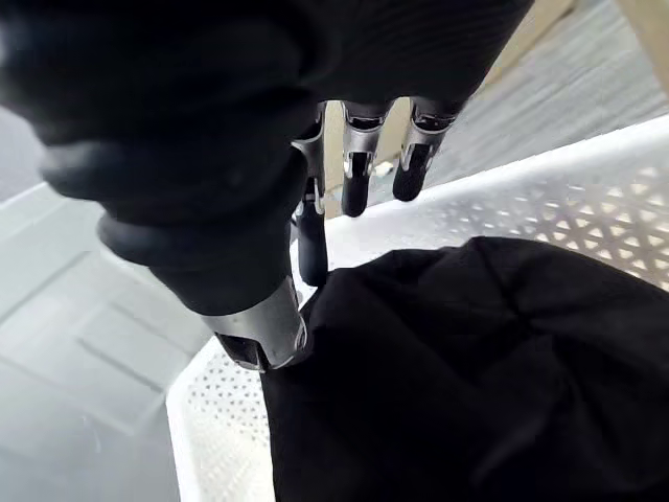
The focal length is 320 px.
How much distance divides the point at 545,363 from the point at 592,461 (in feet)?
0.129

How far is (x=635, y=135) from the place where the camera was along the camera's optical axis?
6.32 inches

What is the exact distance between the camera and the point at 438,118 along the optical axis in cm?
11.8

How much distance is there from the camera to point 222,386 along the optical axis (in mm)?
312

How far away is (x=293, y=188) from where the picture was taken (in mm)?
63

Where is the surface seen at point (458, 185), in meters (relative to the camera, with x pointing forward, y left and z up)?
(0.213, -0.089, 0.052)

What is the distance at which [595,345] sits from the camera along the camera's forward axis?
141 mm

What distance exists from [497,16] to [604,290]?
0.147m

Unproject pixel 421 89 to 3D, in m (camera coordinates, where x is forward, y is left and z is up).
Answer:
(0.079, -0.024, 0.043)

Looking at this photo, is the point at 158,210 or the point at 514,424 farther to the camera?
the point at 514,424

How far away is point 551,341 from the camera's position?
148mm

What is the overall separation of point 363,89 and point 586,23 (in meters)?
0.298

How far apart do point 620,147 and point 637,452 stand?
147mm

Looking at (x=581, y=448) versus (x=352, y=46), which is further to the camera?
(x=581, y=448)

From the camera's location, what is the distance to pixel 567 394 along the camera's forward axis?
134 millimetres

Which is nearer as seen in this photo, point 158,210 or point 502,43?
point 158,210

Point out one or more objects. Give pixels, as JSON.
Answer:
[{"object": "black clothes", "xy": [470, 367]}]

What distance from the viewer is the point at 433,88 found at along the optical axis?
81 millimetres
